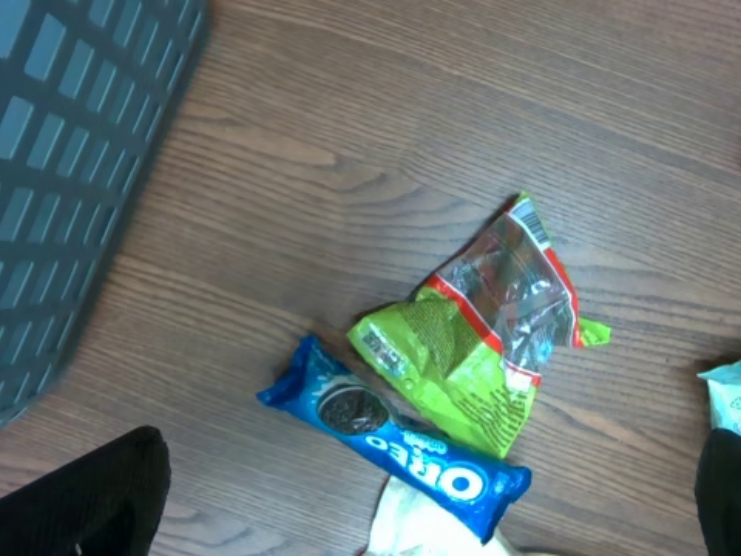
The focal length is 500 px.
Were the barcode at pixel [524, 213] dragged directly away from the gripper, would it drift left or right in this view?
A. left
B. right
B
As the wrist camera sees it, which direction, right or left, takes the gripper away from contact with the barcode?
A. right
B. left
B
